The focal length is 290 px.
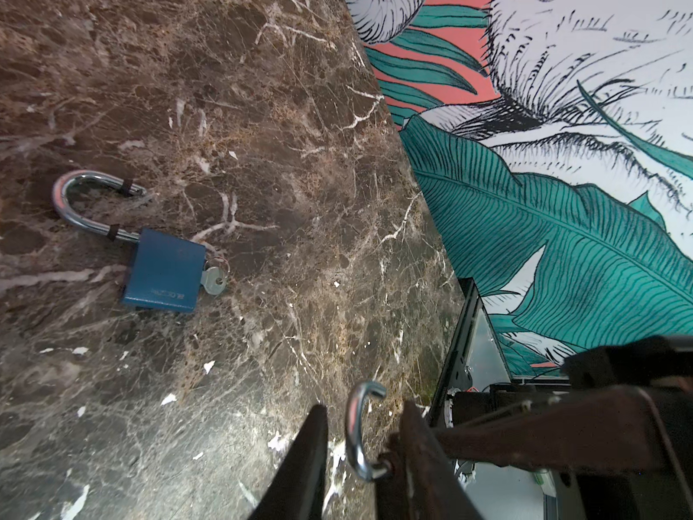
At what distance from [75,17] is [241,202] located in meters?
0.15

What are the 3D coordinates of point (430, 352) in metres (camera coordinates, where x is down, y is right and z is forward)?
(0.133, 0.131, 0.451)

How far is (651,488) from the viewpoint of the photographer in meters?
0.08

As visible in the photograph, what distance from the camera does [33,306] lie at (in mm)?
156

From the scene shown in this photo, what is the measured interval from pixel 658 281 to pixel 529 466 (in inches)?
25.08

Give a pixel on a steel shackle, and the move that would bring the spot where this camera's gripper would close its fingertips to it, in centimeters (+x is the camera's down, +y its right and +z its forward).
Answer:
[352,432], offset (0.0, -0.2, -0.7)

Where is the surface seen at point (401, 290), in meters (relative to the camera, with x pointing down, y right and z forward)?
(0.042, 0.081, 0.425)

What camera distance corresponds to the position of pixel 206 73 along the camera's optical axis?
25.6 cm

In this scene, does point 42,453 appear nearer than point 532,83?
Yes

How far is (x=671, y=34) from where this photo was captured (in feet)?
1.19

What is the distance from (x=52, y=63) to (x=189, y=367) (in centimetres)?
19.3

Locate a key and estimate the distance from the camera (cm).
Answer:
[215,280], 21.9 cm

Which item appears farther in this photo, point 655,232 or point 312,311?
point 655,232

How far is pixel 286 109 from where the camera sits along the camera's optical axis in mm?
323

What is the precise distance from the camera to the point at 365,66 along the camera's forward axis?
0.49 m

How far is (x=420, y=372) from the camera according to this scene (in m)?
0.42

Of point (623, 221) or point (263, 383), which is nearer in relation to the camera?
point (263, 383)

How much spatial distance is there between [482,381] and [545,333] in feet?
0.65

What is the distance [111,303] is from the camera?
18.0cm
